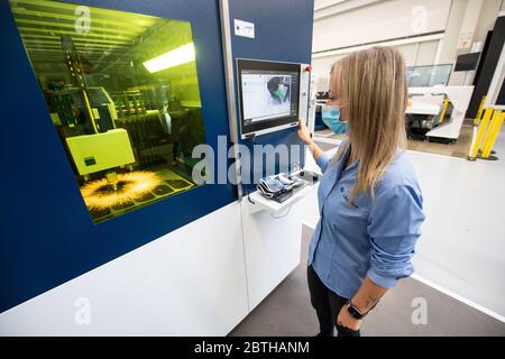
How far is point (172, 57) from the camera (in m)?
0.984
